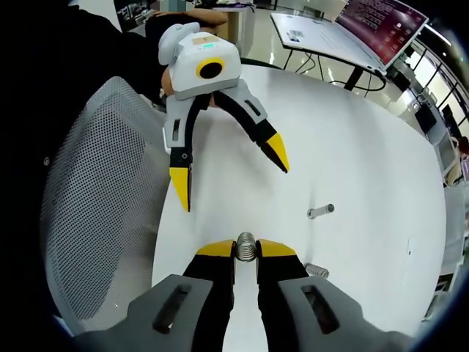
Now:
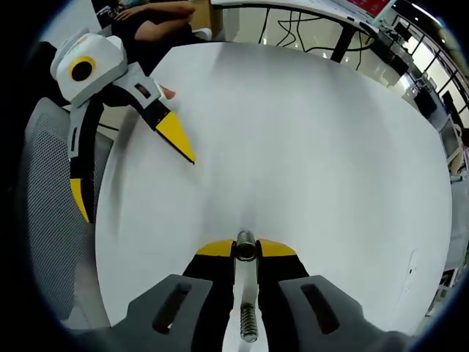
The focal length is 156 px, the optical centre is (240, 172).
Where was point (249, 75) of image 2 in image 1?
[295, 101]
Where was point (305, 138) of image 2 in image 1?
[334, 150]
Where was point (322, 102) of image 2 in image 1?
[343, 125]
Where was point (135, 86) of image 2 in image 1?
[245, 101]
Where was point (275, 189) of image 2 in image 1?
[321, 180]
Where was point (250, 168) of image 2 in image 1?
[306, 166]
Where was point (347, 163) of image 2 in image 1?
[359, 167]
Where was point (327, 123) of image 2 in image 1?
[346, 141]
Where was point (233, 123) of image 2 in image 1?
[291, 136]
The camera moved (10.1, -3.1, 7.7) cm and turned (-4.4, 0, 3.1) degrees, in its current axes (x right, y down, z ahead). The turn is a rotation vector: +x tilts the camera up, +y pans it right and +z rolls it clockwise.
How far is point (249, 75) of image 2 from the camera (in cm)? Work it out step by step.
Same point in image 1: (295, 101)
Lens distortion: too large to triangulate
Depth ≈ 22.4 cm
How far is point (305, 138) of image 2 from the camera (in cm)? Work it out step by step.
Same point in image 1: (334, 150)
Lens distortion: too large to triangulate
Depth ≈ 18.8 cm
